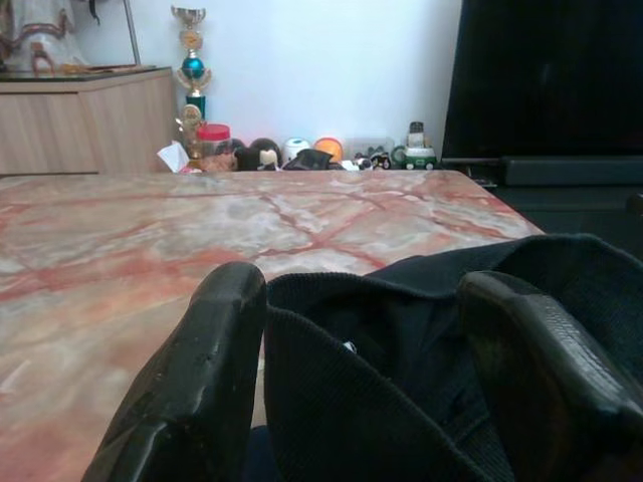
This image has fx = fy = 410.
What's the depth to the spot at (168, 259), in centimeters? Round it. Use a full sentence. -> The camera is separated from the spot at (168, 259) by 46 centimeters.
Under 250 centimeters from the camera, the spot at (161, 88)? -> Yes.
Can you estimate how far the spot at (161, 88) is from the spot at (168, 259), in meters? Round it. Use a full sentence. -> The spot at (161, 88) lies at a distance from the spot at (168, 259) of about 0.86 meters.
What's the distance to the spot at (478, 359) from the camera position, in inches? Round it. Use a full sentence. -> Looking through the camera, the spot at (478, 359) is about 4 inches away.
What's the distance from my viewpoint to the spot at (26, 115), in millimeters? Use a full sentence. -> Seen from the camera, the spot at (26, 115) lies at a depth of 767 millimeters.
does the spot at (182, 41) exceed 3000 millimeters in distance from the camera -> No.
